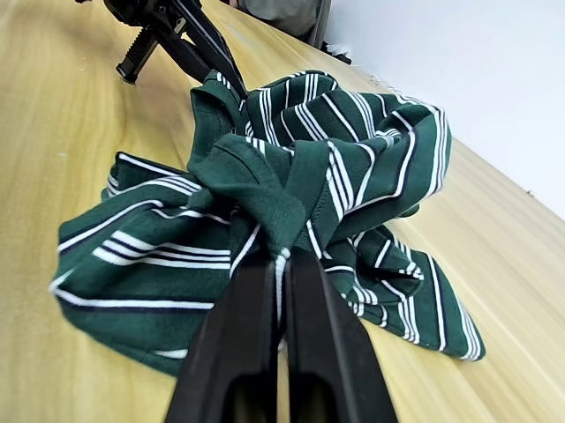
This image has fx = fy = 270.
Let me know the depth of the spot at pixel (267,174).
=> About 10.6 cm.
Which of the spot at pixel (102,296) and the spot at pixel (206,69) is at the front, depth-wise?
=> The spot at pixel (102,296).
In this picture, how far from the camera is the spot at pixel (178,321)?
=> About 9.8 cm.
